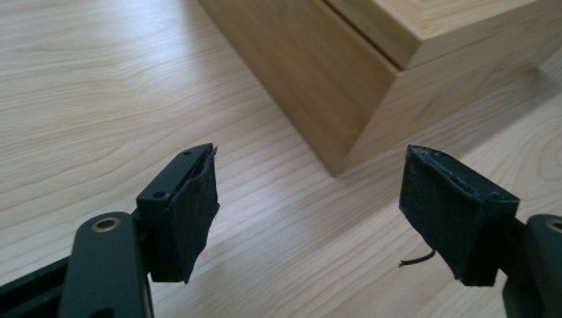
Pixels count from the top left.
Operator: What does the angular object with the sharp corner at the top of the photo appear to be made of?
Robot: It appears to be made of wood.
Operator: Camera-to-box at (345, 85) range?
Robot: 4.7 in
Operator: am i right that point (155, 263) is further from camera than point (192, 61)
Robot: no
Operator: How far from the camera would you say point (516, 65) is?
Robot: 7.5 in
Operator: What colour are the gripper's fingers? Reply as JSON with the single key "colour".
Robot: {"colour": "black"}
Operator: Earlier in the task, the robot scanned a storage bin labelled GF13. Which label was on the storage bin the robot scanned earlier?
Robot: The storage bin was labelled GF13.
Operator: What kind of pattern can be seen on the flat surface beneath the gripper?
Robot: It has a wood grain pattern of wavy lines.
